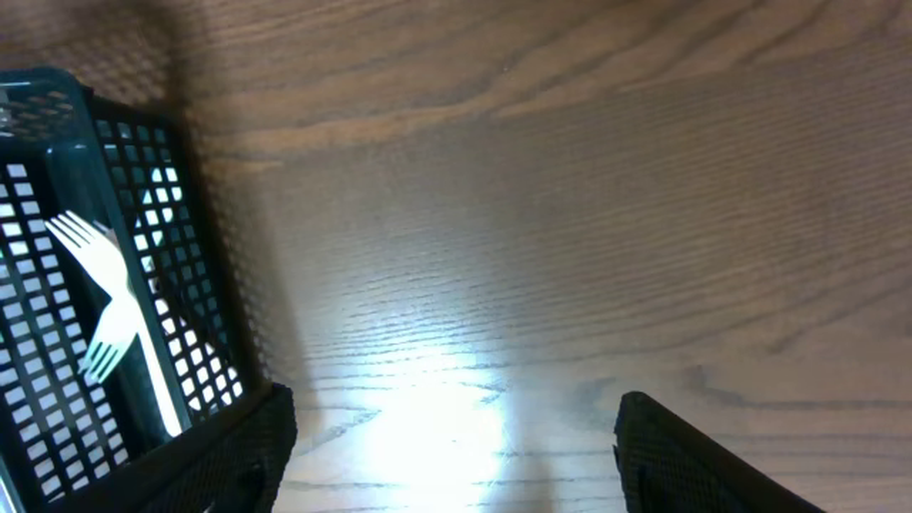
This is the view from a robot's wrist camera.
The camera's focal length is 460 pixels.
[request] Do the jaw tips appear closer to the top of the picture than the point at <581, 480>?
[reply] Yes
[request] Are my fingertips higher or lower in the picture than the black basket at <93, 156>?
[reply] Lower
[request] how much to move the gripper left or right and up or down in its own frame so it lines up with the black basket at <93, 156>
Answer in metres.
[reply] Left 0.177 metres, up 0.022 metres
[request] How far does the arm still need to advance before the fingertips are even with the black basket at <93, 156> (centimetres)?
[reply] 15.2 centimetres
